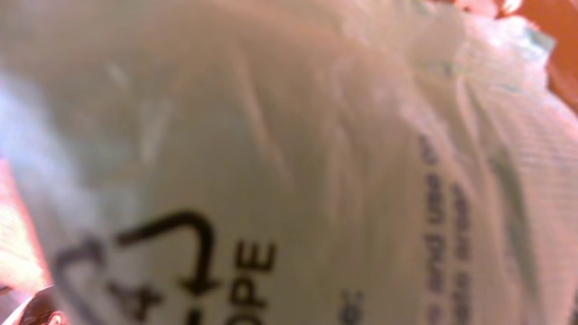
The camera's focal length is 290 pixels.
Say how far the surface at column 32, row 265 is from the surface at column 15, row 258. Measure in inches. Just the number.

0.8

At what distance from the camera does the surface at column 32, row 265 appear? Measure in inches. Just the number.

14.5

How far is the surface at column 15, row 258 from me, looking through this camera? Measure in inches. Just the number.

14.5

